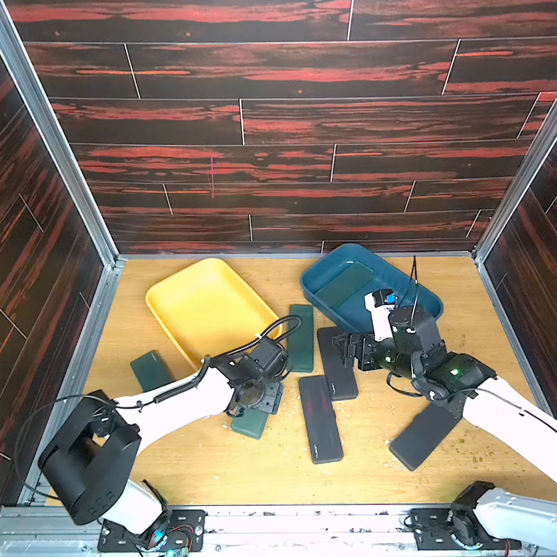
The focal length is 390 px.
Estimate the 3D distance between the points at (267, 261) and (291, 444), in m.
0.56
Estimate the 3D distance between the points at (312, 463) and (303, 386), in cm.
17.3
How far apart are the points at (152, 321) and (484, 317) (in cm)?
90.2
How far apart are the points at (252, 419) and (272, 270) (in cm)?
49.3
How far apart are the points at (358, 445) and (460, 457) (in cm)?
22.0
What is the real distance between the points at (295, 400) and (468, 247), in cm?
78.1
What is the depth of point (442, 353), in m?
0.59
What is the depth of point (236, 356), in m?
0.70
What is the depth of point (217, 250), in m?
1.26
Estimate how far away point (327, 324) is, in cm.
106.2
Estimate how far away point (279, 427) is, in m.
0.89
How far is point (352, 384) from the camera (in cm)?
92.4
